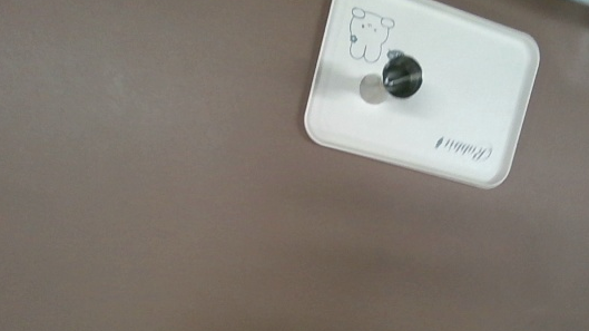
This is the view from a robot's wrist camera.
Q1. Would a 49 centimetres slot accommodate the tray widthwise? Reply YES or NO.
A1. YES

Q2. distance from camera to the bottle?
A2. Roughly 46.7 centimetres

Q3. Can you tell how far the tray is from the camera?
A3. Roughly 60.8 centimetres

